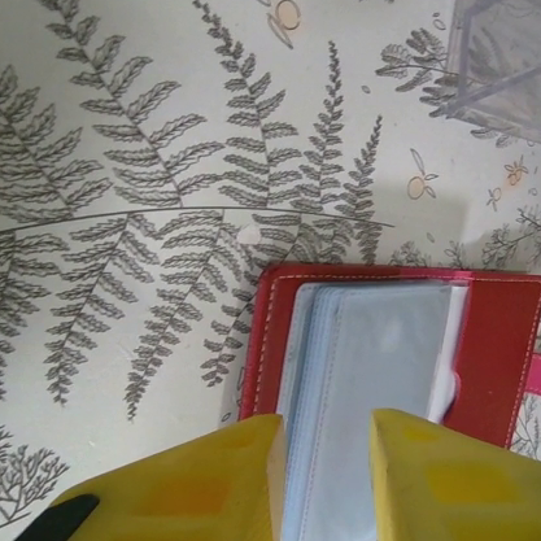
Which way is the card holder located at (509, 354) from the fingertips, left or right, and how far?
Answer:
Right 8 cm.
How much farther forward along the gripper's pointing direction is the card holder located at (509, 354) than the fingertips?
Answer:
11 cm.
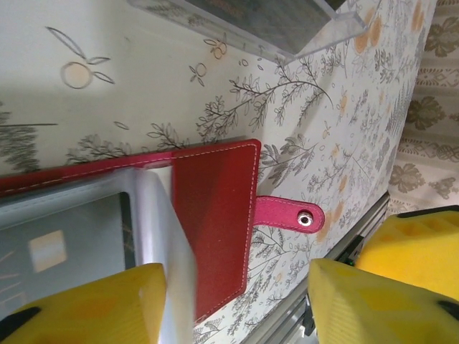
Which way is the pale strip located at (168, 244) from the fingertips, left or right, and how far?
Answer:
Left 3 cm.
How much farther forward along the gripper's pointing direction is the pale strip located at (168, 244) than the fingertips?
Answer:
2 cm.
